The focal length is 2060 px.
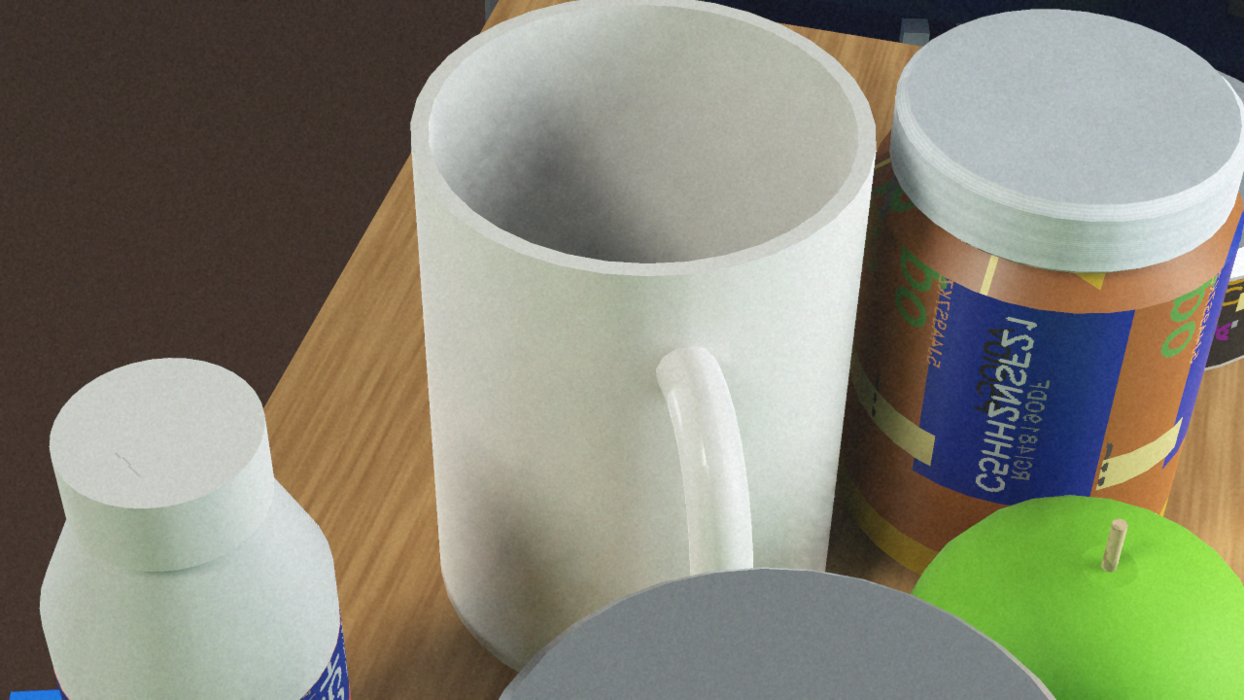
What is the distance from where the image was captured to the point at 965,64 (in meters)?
0.371

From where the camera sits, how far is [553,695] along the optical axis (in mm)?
245

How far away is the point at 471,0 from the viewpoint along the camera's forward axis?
8.786ft

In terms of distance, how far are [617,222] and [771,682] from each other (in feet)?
0.573

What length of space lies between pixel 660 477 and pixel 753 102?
0.249 feet

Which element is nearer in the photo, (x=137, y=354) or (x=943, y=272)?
(x=943, y=272)

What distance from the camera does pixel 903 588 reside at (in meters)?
0.412

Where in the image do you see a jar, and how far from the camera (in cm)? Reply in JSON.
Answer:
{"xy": [1037, 274], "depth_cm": 35.3}

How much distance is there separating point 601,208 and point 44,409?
1.811m

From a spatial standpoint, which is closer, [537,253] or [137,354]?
[537,253]

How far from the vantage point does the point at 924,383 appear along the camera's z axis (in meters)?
0.376

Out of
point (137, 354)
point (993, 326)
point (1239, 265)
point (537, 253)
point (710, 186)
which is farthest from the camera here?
point (137, 354)

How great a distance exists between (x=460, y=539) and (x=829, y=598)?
0.466 ft

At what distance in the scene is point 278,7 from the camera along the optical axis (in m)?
2.661

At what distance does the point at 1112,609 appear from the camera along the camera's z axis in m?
0.332

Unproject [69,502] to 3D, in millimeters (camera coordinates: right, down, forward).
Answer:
(-77, 21, 287)

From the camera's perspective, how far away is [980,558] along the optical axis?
0.346 m

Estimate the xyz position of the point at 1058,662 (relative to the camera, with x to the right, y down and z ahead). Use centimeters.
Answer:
(7.0, 5.0, 32.9)
